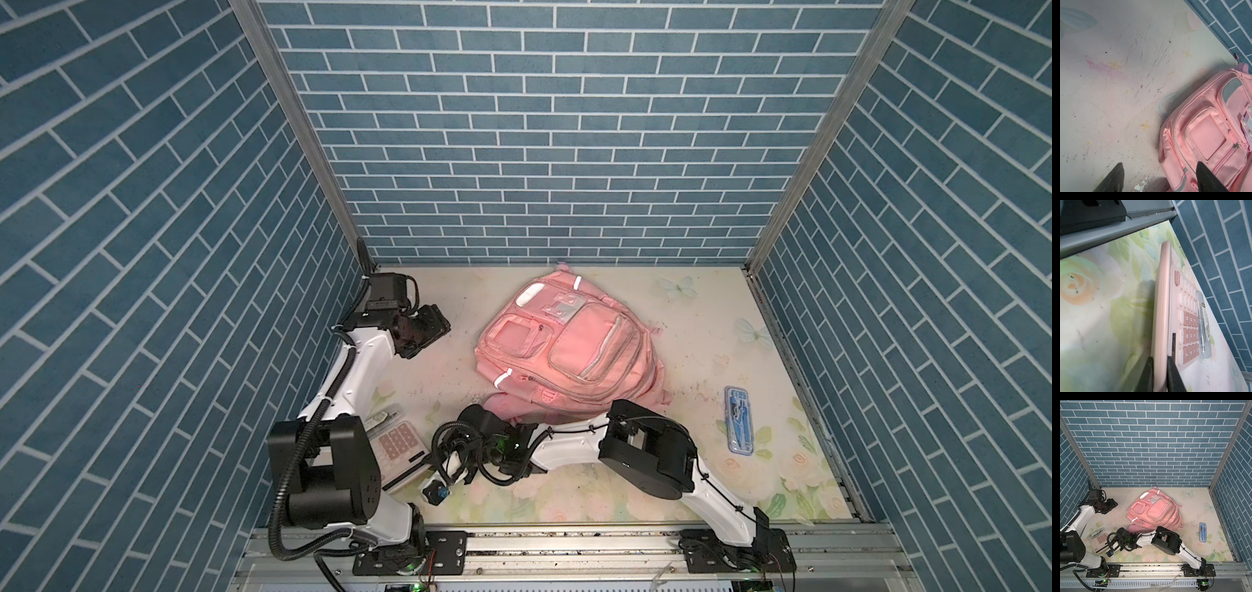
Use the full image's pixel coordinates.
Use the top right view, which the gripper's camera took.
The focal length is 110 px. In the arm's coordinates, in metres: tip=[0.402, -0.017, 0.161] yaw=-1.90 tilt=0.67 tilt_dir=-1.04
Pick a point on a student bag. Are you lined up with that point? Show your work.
Student bag: pixel (1217, 138)
Going straight down, the gripper lands at: (1124, 132)
Offset right in the image ≈ 0.198 m
Offset up in the image ≈ -0.019 m
Image right, in the arm's axes = (cos(yaw), sin(yaw)) = (cos(-1.90), sin(-1.90)) = (-0.323, -0.946)
Image up, in the arm's axes = (-sin(yaw), cos(yaw)) = (0.946, -0.323)
Move = offset right × image right + offset up × image up = 0.198 × (-0.323, -0.946) + (-0.019) × (0.946, -0.323) = (-0.082, -0.181) m
New position = tip + move = (0.402, -0.017) + (-0.082, -0.181) = (0.320, -0.198) m
Length of the move = √((-0.082)² + (-0.181)²) = 0.199 m
Lined up (within 0.02 m)? 0.199 ≥ 0.02, so no
